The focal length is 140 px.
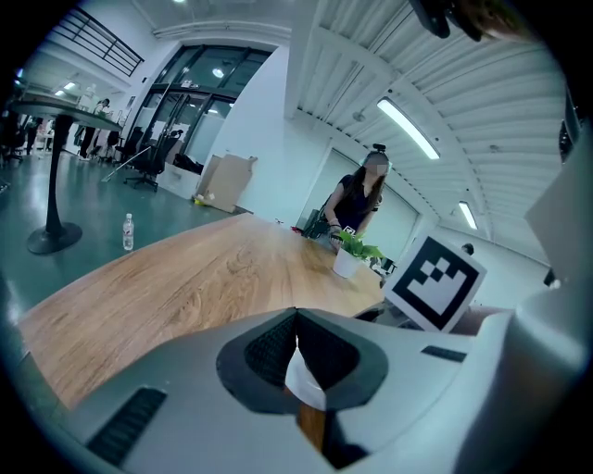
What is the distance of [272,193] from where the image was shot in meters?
2.922

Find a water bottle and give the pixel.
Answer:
(127, 232)

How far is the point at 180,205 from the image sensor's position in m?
1.864

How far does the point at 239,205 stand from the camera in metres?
2.910

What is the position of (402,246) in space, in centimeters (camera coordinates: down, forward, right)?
(25.5, 373.2, 328.3)

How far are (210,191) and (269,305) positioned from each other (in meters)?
3.081

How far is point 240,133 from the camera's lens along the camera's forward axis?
249.2 centimetres

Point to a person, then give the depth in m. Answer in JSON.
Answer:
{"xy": [356, 199], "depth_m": 0.952}

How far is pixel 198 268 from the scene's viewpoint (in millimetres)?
224

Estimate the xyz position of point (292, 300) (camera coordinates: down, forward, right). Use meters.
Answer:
(0.126, 0.270, -0.008)

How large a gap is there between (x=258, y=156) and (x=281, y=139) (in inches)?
24.05

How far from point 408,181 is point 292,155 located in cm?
308.9

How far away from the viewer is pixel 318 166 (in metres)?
2.847

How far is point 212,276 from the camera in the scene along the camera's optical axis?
22.6 centimetres

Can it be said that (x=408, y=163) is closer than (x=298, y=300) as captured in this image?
No

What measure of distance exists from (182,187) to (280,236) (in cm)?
284.2

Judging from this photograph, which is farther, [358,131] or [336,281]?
[358,131]

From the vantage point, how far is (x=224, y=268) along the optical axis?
263 millimetres

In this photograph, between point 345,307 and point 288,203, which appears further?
point 288,203
